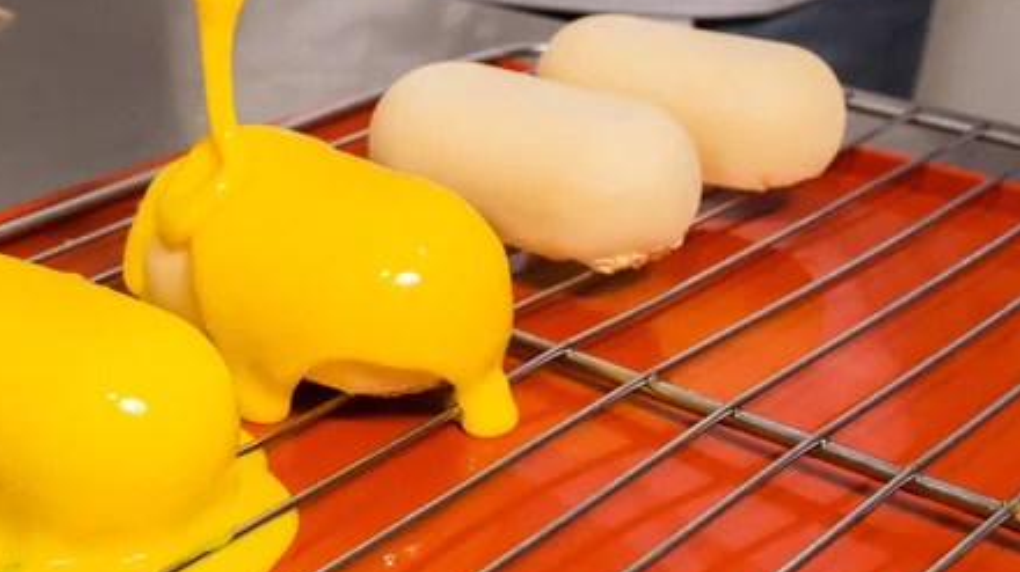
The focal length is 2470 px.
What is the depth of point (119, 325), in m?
0.44
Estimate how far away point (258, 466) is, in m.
0.46
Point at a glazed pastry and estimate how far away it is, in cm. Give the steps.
Location: (330, 279)
Opposite edges: (140, 209), (506, 343)
Size in the image = sqrt((506 - 140)^2 + (343 - 209)^2) = 390 px
Actual size: about 7.5 cm
Depth = focal length * actual size / size in the image = 2470 * 7.5 / 390 = 47.5 cm
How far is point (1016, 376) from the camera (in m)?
0.49
